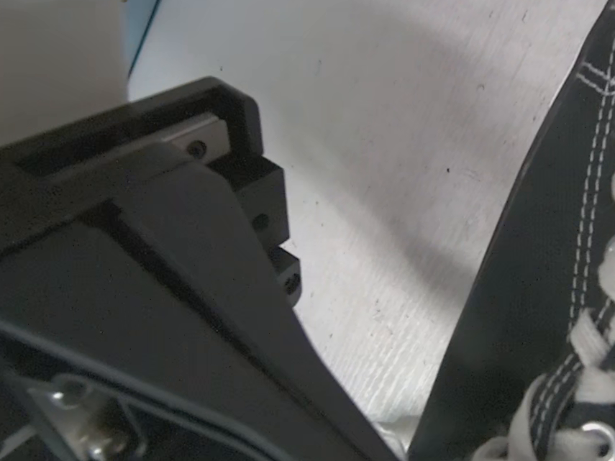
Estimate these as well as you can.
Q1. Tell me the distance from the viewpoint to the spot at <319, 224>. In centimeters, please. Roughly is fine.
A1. 23 centimeters.

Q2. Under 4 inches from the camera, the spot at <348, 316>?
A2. No.

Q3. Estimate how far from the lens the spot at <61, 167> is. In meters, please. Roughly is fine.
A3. 0.12 meters.

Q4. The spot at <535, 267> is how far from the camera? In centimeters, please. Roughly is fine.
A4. 11 centimeters.

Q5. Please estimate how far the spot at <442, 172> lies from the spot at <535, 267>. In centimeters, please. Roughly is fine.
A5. 7 centimeters.

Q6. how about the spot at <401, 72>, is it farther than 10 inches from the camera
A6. No.

